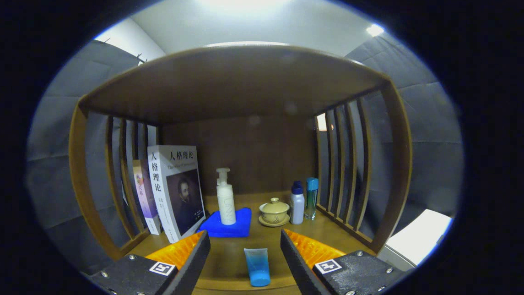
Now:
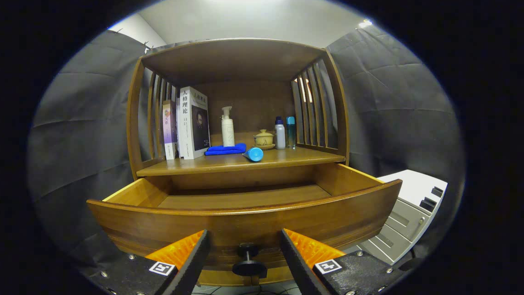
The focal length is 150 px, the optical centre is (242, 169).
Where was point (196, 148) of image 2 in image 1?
[182, 232]
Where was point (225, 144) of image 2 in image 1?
[223, 219]
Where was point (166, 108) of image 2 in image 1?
[138, 173]
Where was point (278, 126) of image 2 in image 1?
[296, 197]
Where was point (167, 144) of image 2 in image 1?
[148, 218]
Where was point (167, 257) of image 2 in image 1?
on the gripper
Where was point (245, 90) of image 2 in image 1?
[250, 132]
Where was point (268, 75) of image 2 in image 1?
[284, 110]
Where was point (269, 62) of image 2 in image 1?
[289, 94]
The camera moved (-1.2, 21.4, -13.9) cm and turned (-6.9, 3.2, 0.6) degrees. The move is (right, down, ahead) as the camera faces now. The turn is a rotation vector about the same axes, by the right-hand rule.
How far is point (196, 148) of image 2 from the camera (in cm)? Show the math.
In image 1: (182, 232)
Lens distortion: too large to triangulate
Estimated depth ≈ 45.7 cm
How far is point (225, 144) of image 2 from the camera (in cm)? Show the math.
In image 1: (223, 219)
Lens distortion: too large to triangulate
Estimated depth ≈ 54.1 cm
